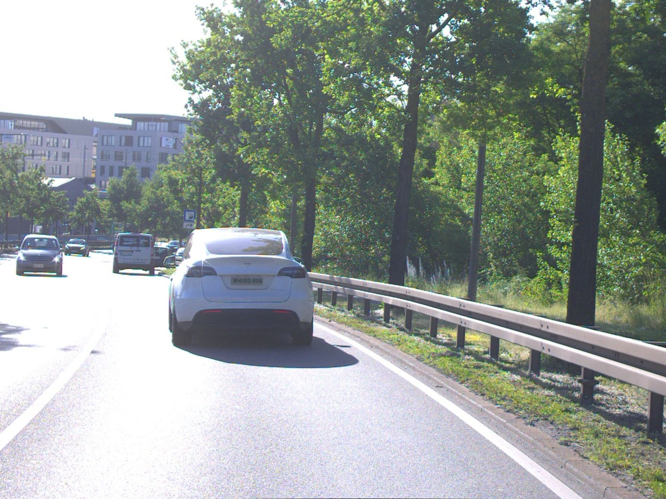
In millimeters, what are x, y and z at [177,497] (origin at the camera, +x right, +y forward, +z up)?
(-899, 8239, -1424)

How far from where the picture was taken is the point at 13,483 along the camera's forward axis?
8650mm

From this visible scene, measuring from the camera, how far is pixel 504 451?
10057mm

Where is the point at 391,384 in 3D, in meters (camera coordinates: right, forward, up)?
(0.59, 14.44, -1.36)

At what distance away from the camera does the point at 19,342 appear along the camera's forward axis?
1967 centimetres

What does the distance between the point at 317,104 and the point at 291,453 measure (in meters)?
27.5

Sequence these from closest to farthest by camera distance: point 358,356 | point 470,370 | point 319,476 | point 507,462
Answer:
point 319,476, point 507,462, point 470,370, point 358,356

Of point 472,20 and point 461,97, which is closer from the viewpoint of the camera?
point 472,20

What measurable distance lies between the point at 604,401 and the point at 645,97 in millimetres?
40116

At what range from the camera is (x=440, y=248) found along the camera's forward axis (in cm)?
5438

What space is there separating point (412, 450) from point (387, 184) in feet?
146

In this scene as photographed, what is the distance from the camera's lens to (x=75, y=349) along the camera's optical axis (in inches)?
732

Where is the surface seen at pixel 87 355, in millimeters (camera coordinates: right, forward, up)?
(-3033, 17663, -1305)

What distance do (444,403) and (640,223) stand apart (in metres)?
20.3

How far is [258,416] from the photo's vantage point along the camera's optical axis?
1185 cm

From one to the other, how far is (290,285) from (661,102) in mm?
34926

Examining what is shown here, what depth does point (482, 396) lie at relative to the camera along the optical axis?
517 inches

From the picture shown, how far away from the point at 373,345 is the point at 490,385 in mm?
6143

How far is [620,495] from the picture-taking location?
8.12 meters

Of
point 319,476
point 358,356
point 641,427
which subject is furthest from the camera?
point 358,356

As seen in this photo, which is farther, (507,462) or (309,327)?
(309,327)

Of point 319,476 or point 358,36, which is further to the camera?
point 358,36

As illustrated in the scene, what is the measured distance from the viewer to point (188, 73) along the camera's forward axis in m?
50.9
